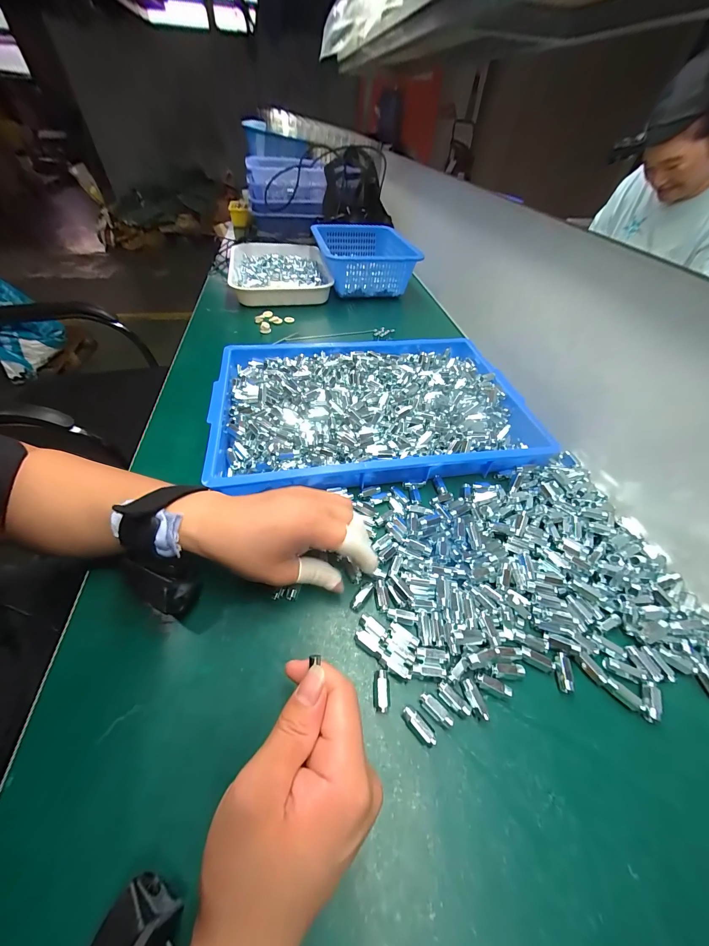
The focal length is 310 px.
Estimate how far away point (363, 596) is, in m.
0.286
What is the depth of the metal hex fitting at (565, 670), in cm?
26.0
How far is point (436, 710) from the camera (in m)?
0.235
